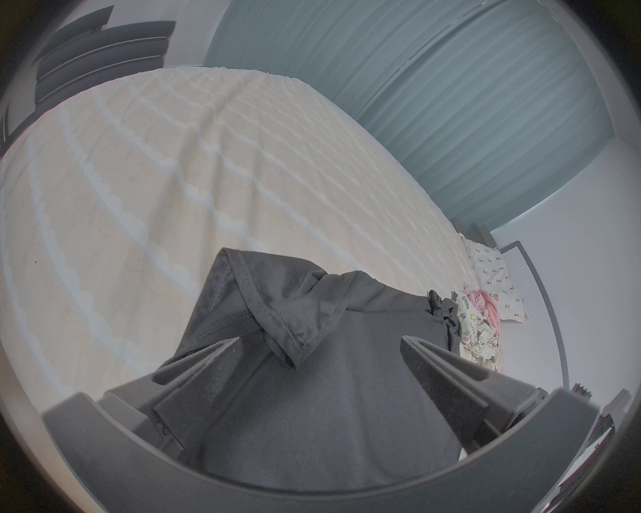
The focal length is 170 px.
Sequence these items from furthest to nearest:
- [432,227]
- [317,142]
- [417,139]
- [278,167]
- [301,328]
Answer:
[417,139]
[432,227]
[317,142]
[278,167]
[301,328]

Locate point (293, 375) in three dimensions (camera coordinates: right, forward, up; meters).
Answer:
(-0.023, 0.134, -0.106)

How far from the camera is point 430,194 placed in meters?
1.343

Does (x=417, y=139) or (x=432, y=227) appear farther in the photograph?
(x=417, y=139)

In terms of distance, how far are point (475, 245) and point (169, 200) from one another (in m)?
1.649

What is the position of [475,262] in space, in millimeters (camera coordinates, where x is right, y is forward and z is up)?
(1097, 961, -41)

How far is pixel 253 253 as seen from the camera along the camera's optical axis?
0.495 feet

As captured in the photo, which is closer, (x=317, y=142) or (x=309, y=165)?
(x=309, y=165)

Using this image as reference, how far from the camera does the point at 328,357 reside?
16.1cm

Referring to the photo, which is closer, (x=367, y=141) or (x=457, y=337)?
(x=457, y=337)

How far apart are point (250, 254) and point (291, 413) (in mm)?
145

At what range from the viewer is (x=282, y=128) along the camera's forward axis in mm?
332

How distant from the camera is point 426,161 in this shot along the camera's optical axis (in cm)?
116.9

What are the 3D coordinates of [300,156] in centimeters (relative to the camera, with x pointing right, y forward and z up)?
(-3.7, 31.1, 19.7)

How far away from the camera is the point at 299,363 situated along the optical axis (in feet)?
0.465

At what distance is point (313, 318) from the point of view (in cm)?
15.1

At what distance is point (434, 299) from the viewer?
0.330 meters

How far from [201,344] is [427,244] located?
1.996 ft

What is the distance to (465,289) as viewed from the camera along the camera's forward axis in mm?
585

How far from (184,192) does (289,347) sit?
0.619 feet

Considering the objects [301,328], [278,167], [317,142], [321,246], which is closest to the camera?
[301,328]

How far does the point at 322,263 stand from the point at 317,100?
909 mm

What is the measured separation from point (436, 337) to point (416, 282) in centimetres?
12.6
